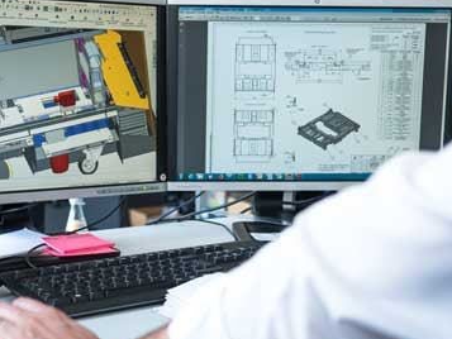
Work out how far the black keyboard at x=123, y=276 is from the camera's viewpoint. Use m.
1.81 m
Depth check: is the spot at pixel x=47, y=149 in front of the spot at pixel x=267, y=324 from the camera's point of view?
no
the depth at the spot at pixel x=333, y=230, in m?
1.25 m
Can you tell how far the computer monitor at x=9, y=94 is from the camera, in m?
1.97 m
